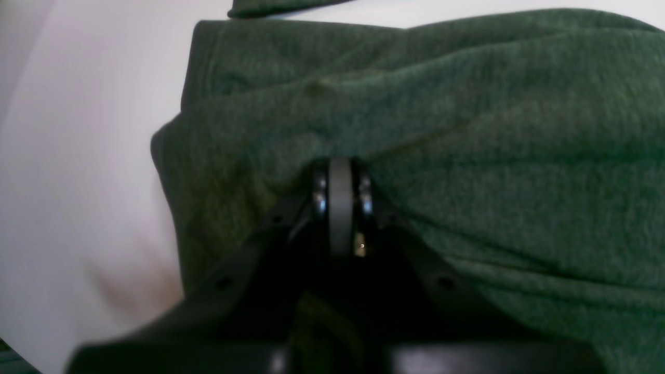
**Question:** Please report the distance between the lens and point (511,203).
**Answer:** 11.3cm

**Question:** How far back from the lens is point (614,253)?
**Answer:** 10.6cm

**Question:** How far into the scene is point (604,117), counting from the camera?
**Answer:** 10.4cm

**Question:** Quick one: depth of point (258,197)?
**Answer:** 13.8cm

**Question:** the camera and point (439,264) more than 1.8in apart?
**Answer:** yes

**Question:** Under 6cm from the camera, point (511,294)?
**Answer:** no

